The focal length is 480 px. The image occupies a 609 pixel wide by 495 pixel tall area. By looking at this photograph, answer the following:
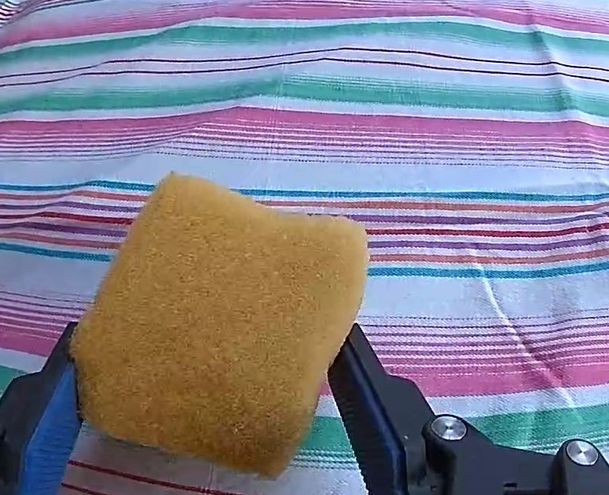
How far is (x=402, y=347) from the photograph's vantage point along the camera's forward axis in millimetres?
139

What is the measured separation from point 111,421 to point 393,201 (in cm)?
11.5

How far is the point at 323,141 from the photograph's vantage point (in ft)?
0.591

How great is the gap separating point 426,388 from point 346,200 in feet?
0.227

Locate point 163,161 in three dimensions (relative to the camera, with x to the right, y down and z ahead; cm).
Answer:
(-5.4, -3.3, 17.8)

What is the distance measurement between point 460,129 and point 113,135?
143 millimetres

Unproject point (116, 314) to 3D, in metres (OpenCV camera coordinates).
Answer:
(-0.040, 0.015, 0.097)

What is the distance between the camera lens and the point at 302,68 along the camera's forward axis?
0.201m

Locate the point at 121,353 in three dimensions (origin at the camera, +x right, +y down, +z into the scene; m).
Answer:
(-0.038, 0.023, 0.094)

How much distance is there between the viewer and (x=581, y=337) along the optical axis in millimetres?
135

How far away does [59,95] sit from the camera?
0.203 m

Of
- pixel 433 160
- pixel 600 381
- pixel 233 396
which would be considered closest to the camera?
pixel 233 396

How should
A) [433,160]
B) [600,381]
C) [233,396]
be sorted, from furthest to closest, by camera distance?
[433,160] → [600,381] → [233,396]

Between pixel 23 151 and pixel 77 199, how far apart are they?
0.155 feet

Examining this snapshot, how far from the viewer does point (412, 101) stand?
0.189 m

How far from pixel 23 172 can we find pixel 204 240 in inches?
5.02

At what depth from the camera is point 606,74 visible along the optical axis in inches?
7.63

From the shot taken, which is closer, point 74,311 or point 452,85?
point 74,311

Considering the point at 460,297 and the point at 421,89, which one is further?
the point at 421,89

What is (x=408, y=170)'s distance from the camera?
172 mm

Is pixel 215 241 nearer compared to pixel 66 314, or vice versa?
pixel 215 241

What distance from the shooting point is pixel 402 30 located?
0.213 m

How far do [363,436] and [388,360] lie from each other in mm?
45
